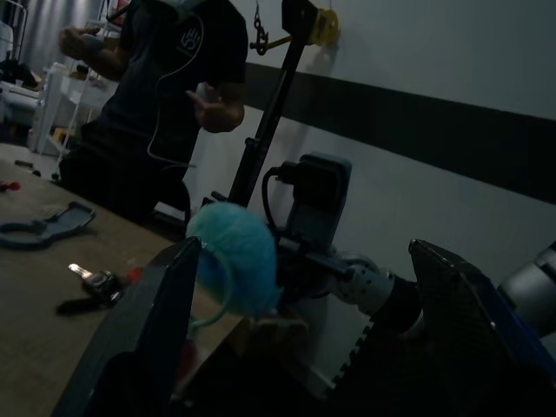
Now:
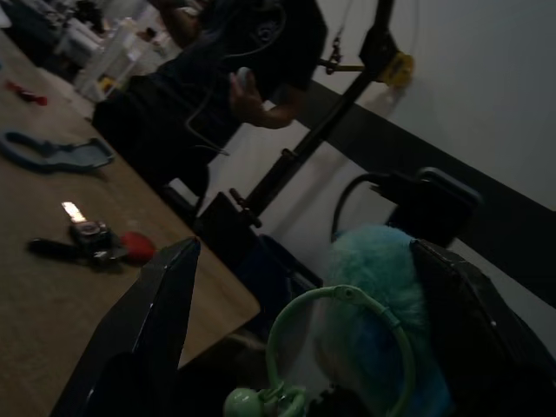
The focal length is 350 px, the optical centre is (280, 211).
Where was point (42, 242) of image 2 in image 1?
[66, 304]
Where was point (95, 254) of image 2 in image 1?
[112, 297]
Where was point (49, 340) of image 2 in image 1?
hidden
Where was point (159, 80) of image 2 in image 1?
[108, 121]
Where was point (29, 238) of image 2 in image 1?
[56, 304]
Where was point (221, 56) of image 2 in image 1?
[156, 77]
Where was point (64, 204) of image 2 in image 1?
[70, 266]
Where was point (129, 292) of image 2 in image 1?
on the gripper
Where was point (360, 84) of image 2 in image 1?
[295, 53]
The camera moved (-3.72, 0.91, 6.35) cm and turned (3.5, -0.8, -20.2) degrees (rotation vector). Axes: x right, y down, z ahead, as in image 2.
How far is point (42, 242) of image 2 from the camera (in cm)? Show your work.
In image 1: (66, 304)
Lens distortion: small
Without the rotation = (66, 304) rotated by (-3.5, 0.8, 20.2) degrees = (48, 246)
Shift in x = 48 - 42 = 6 px, too small to triangulate
Depth ≈ 28.4 cm
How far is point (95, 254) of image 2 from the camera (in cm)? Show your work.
In image 1: (112, 297)
Lens distortion: small
Without the rotation = (112, 297) rotated by (-3.5, 0.8, 20.2) degrees = (93, 256)
Shift in x = 93 - 95 = -2 px, too small to triangulate
Depth ≈ 32.0 cm
